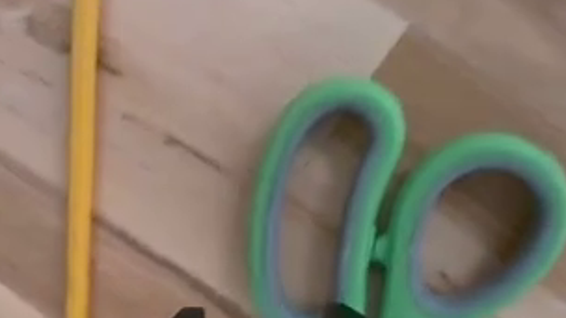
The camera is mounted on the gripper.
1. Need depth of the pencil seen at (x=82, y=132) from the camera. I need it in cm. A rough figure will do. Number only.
16
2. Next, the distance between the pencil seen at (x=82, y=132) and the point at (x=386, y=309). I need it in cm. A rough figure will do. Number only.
9
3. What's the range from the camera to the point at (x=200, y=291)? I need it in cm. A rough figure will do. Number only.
17
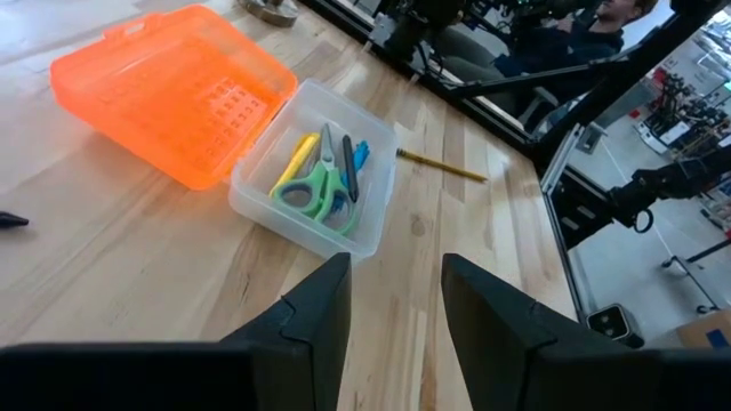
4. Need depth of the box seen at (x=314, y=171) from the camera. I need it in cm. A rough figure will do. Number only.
36
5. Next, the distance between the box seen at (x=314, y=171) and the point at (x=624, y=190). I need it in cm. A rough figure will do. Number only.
74
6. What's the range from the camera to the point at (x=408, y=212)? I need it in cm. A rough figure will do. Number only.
43
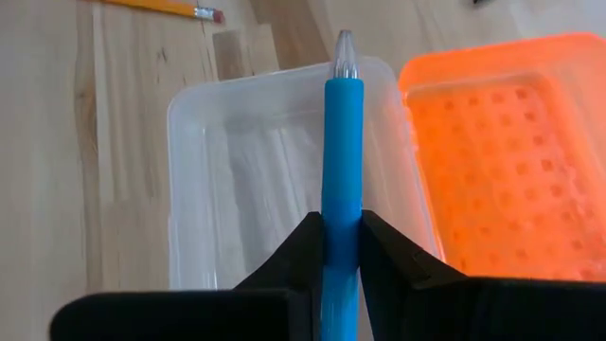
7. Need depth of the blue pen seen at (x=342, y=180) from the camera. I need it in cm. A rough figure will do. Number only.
10
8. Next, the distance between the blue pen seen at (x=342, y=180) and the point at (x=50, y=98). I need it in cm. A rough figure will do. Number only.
23
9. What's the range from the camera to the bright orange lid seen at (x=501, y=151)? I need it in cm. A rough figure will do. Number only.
20
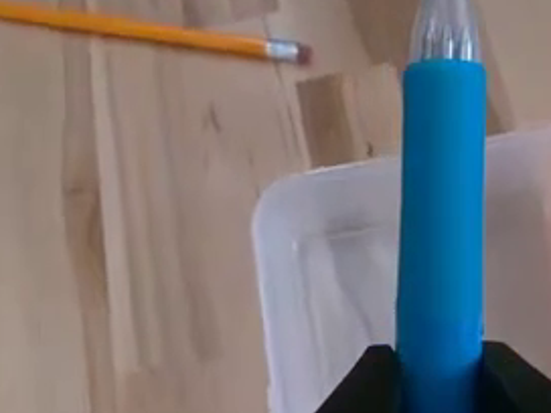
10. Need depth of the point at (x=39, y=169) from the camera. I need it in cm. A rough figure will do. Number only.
29
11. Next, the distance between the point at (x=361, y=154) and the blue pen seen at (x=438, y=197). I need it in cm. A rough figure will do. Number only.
18
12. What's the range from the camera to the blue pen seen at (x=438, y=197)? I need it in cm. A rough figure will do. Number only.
9
